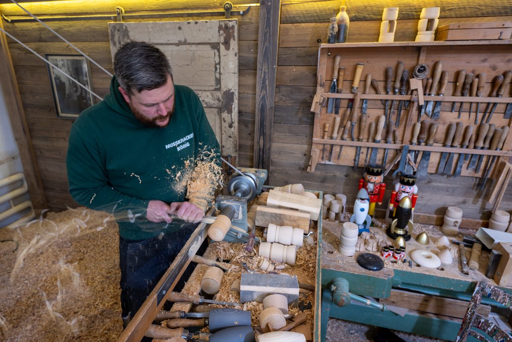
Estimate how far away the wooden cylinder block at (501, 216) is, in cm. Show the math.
Endpoints: (491, 214), (510, 219)
Real size ≈ 17.1 cm
Size in the image = √((510 - 491)² + (219 - 214)²) = 20 px
Focal length ≈ 270 px
Distance = focal length · real size / size in the image = 270 · 17.1 / 20 = 230.8 cm
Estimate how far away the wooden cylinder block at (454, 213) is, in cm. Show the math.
Endpoints: (445, 212), (462, 212)
Real size ≈ 15.8 cm
Size in the image = 462 - 445 = 17 px
Distance = focal length · real size / size in the image = 270 · 15.8 / 17 = 250.9 cm
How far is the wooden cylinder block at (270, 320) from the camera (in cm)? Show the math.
Endpoints: (258, 320), (285, 320)
Real size ≈ 11.3 cm
Size in the image = 285 - 258 = 27 px
Distance = focal length · real size / size in the image = 270 · 11.3 / 27 = 113.0 cm
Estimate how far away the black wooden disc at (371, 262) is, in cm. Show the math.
Endpoints: (356, 258), (384, 265)
Real size ≈ 20.7 cm
Size in the image = √((384 - 356)² + (265 - 258)²) = 29 px
Distance = focal length · real size / size in the image = 270 · 20.7 / 29 = 192.7 cm
